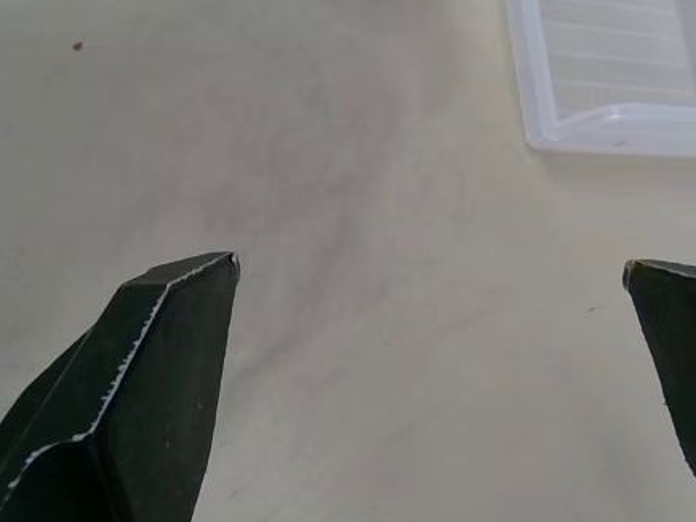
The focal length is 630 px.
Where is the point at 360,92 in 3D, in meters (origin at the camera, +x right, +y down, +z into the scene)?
(0.005, -0.060, 0.220)

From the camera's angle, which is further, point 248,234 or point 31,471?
point 248,234

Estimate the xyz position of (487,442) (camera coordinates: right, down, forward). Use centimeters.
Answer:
(4.3, 5.6, 19.4)

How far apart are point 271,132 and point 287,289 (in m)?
0.05

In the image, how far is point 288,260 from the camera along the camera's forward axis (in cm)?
19.7

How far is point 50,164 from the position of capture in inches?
7.18

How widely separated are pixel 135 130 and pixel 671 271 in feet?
0.52

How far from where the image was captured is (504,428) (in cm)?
19.7

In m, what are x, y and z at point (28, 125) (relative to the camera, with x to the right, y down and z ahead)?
(-0.093, -0.039, 0.184)

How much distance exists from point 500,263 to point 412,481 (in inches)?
3.09

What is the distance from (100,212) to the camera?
0.18m

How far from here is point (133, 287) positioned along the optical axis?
79mm

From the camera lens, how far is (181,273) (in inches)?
3.38

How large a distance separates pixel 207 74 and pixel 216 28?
19mm

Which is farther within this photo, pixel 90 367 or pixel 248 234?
pixel 248 234

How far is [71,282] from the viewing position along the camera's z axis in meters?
0.18

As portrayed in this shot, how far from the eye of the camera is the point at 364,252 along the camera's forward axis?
20.5cm

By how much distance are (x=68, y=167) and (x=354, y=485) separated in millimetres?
123

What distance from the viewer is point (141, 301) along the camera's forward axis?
0.08 metres

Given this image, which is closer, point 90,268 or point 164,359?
point 164,359
